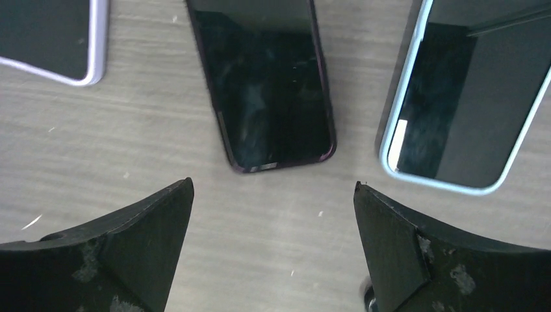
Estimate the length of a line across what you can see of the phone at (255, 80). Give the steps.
Actual size ≈ 7.6 cm
Opposite edges: (209, 89), (325, 67)
Apparent size = √((325 - 209)² + (89 - 67)²) = 118 px
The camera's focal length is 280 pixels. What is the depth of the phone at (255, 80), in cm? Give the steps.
Depth = focal length × actual size / apparent size = 280 × 7.6 / 118 = 18.0 cm
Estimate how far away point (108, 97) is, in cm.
20.6
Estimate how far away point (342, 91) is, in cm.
18.3
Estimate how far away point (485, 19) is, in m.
0.15
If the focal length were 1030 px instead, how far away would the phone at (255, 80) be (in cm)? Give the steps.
Depth = focal length × actual size / apparent size = 1030 × 7.6 / 118 = 66.3 cm
